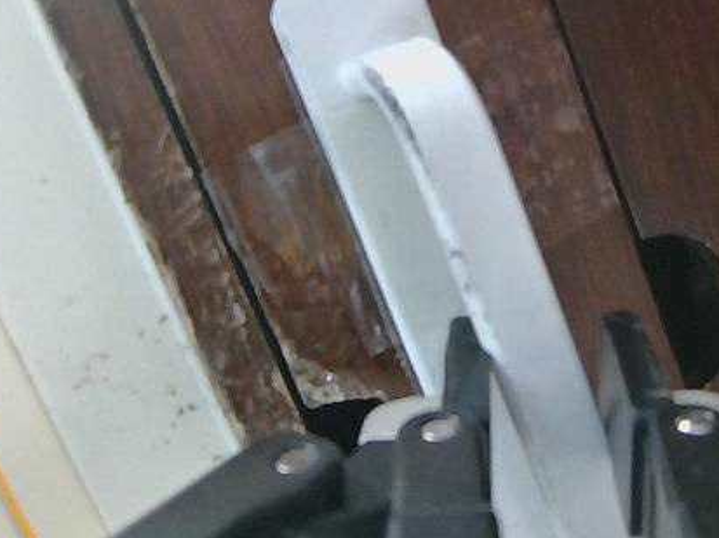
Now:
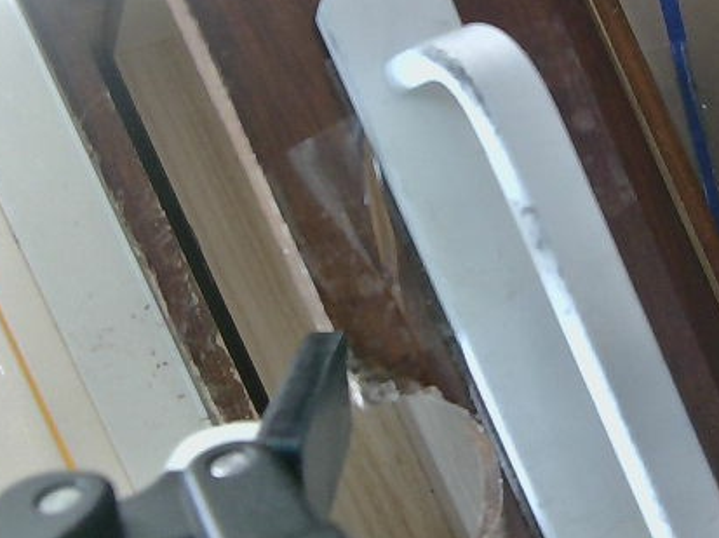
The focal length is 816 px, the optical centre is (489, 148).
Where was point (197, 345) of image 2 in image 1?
[242, 389]
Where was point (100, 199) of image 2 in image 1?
[84, 141]
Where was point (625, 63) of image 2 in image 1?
out of view
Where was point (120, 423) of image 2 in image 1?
[121, 501]
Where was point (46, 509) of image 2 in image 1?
on the gripper
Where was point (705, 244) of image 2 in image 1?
out of view
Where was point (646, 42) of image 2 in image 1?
out of view
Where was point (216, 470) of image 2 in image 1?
on the gripper
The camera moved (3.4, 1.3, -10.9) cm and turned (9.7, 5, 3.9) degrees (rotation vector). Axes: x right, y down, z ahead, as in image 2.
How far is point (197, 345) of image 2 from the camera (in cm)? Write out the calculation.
In image 1: (242, 389)
Lens distortion: small
Without the rotation = (242, 389) rotated by (-9.7, -5, -3.9) degrees = (165, 581)
Parallax in y = 581 - 345 = 236 px
Pixels from centre = 581 - 148 = 433 px
Depth = (focal length * move down - pixels from centre * move ahead) / parallax = (816 * 1.3 - 433 * (-10.9)) / 236 = (1060.8 - (-4719.7)) / 236 = 5780.5 / 236 = 24.5 cm
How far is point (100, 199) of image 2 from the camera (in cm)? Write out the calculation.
In image 1: (84, 141)
Lens distortion: small
Without the rotation = (84, 141) rotated by (-9.7, -5, -3.9) degrees = (-11, 316)
Parallax in y = 316 - 199 = 117 px
Pixels from centre = 316 - 148 = 168 px
Depth = (focal length * move down - pixels from centre * move ahead) / parallax = (816 * 1.3 - 168 * (-10.9)) / 117 = (1060.8 - (-1831.2)) / 117 = 2892 / 117 = 24.7 cm
